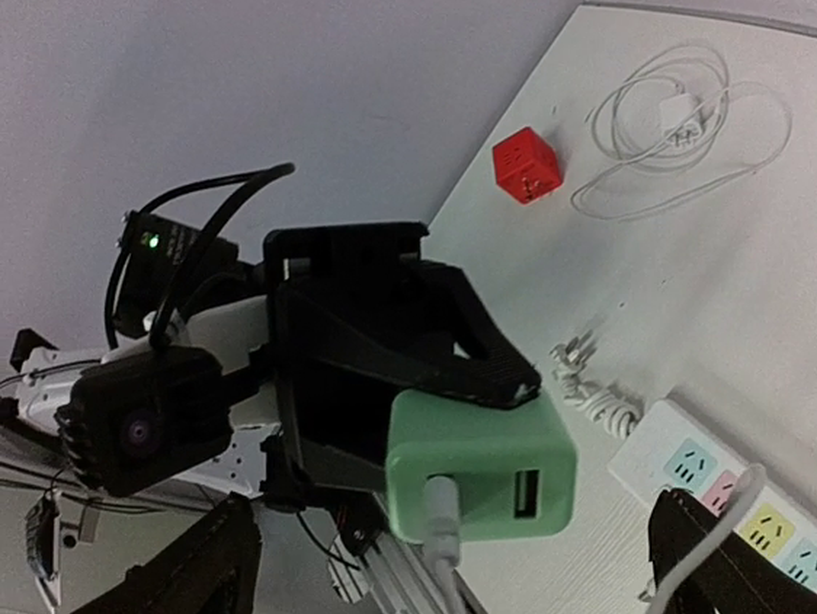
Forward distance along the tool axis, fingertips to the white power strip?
Approx. 19.7 centimeters
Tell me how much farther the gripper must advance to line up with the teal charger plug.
Approx. 0.9 centimeters
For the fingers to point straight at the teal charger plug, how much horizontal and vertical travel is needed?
Right: 1.2 centimeters / up: 1.3 centimeters
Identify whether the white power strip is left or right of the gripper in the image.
Right
